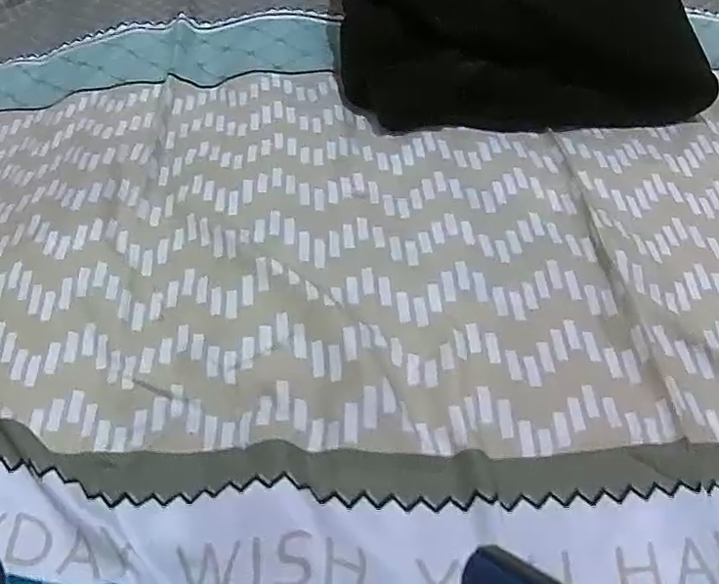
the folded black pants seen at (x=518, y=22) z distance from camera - 373 millimetres
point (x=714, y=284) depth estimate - 299 millimetres
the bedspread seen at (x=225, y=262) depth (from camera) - 312 millimetres
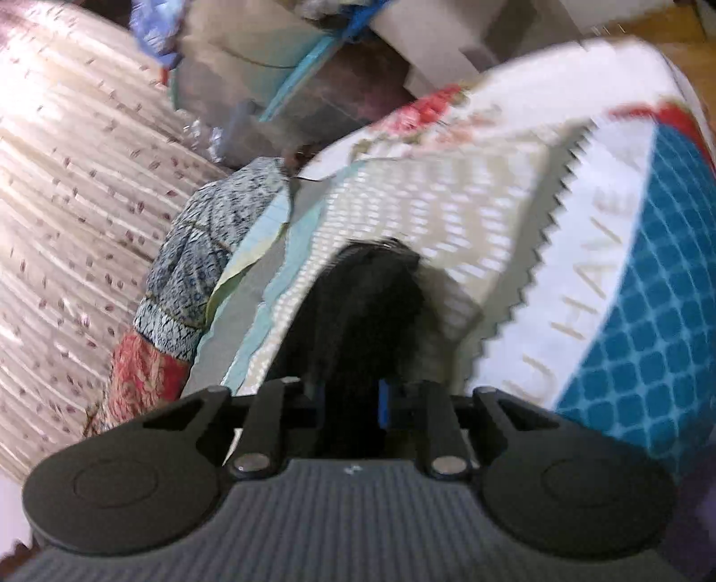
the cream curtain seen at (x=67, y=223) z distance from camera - 1020 millimetres
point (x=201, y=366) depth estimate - 623 millimetres
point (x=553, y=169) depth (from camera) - 158 millimetres
